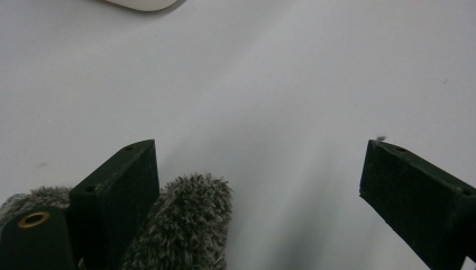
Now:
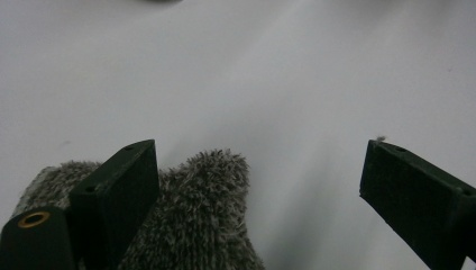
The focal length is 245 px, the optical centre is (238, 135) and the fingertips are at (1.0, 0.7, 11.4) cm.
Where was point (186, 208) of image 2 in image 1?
[160, 242]
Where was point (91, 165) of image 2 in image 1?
[63, 192]
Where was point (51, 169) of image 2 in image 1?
[18, 197]
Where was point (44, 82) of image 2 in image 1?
[23, 99]
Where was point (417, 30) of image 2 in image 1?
[416, 35]
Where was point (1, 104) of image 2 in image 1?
out of view
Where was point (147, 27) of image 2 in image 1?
[135, 40]
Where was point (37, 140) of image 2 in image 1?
[13, 161]
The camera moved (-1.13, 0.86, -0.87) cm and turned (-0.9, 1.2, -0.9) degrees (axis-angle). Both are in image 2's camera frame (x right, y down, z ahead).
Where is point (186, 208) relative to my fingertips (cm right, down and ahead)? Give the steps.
Same point in image 1: (160, 242)
Lens distortion: small
Corrected for the turn = (160, 242) rotated by (0.9, -1.2, 0.9) degrees = (153, 237)
Disparity in x = 153 - 186 = -33 px
Pixels from centre = 153 - 238 = -85 px
Depth = (focal length * move right - pixels from centre * move ahead) / disparity = (245 * (-1.13) - (-85) * (-0.87)) / (-33) = (-276.85 - 73.95) / (-33) = -350.8 / (-33) = 10.6 cm
Right of the camera = (x - centre x) * depth / focal length = (186 - 238) * 10.6 / 245 = -2.2 cm
Down from the camera = (y - centre y) * depth / focal length = (208 - 135) * 10.6 / 245 = 3.2 cm
Offset = (right, down, depth) - fingertips = (-2.2, 3.2, 10.6) - (1.0, 0.7, 11.4) = (-3.2, 2.5, -0.8) cm
Between the fingers? no
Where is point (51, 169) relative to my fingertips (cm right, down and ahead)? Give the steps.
Same point in image 1: (18, 197)
Lens distortion: small
Corrected for the turn = (18, 197) rotated by (0.9, -1.2, 0.9) degrees = (8, 191)
Disparity in x = 8 - 51 = -43 px
Pixels from centre = 8 - 238 = -230 px
Depth = (focal length * move right - pixels from centre * move ahead) / disparity = (245 * (-1.13) - (-230) * (-0.87)) / (-43) = (-276.85 - 200.1) / (-43) = -476.95 / (-43) = 11.1 cm
Right of the camera = (x - centre x) * depth / focal length = (51 - 238) * 11.1 / 245 = -8.5 cm
Down from the camera = (y - centre y) * depth / focal length = (169 - 135) * 11.1 / 245 = 1.5 cm
Offset = (right, down, depth) - fingertips = (-8.5, 1.5, 11.1) - (1.0, 0.7, 11.4) = (-9.5, 0.8, -0.3) cm
Between the fingers? no
